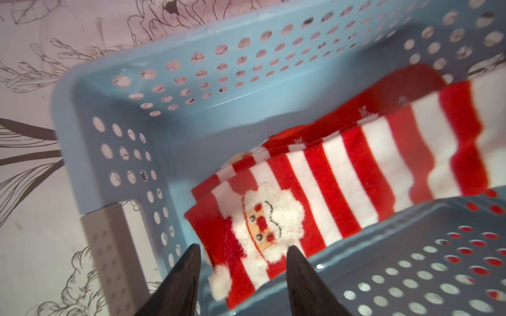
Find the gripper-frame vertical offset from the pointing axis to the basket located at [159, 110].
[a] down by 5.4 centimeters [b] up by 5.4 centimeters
[b]
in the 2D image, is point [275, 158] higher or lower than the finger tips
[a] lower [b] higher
[b]
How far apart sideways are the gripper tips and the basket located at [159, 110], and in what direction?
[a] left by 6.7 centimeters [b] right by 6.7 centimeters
[a]
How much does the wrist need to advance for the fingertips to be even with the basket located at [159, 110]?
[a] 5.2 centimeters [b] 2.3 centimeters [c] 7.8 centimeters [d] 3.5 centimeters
[c]
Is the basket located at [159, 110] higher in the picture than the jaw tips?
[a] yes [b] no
[a]
